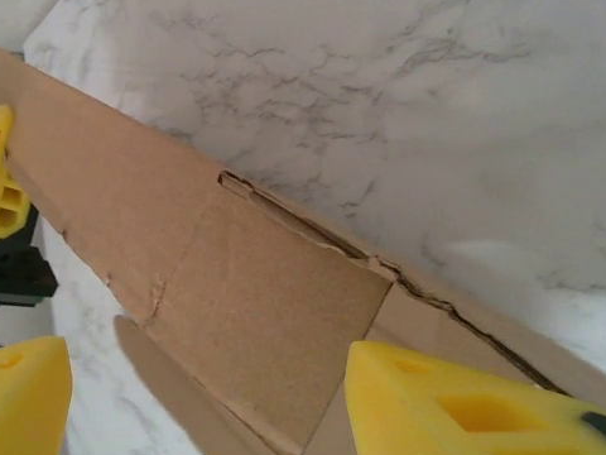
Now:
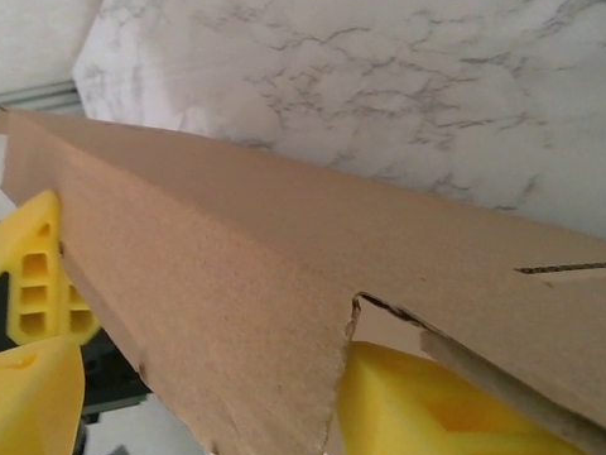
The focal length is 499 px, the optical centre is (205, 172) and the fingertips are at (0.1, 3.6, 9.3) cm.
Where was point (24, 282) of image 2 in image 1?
out of view
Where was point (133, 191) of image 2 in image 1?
[87, 109]
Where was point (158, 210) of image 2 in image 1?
[106, 123]
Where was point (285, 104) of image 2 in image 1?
[209, 102]
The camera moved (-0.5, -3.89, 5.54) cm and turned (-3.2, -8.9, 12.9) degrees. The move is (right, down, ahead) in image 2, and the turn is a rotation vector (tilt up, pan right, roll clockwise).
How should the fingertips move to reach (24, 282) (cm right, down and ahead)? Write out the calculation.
Match in image 1: out of view, so can't triangulate
Depth: about 19.5 cm
Right of the camera = (x - centre x) * depth / focal length = (24 - 205) * 19.5 / 499 = -7.1 cm
Down from the camera = (y - centre y) * depth / focal length = (282 - 172) * 19.5 / 499 = 4.3 cm
Offset = (right, down, depth) - fingertips = (-7.1, 4.3, 19.5) - (0.1, 3.6, 9.3) = (-7.2, 0.7, 10.2) cm
If I closed now, would that point be between the fingertips? no
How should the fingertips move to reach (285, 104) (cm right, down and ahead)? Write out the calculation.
Match in image 1: (209, 102)
Lens distortion: small
Without the rotation = (209, 102) rotated by (3.2, 8.9, -12.9) degrees = (268, 65)
Parallax in y = 65 - 104 = -39 px
Pixels from centre = 65 - 172 = -107 px
Depth = (focal length * move down - pixels from centre * move ahead) / parallax = (499 * (-3.89) - (-107) * 5.54) / (-39) = (-1941.11 - (-592.78)) / (-39) = -1348.33 / (-39) = 34.6 cm
Right of the camera = (x - centre x) * depth / focal length = (285 - 205) * 34.6 / 499 = 5.5 cm
Down from the camera = (y - centre y) * depth / focal length = (104 - 172) * 34.6 / 499 = -4.7 cm
Offset = (right, down, depth) - fingertips = (5.5, -4.7, 34.6) - (0.1, 3.6, 9.3) = (5.4, -8.3, 25.3) cm
If I closed now, would that point be between the fingertips? no
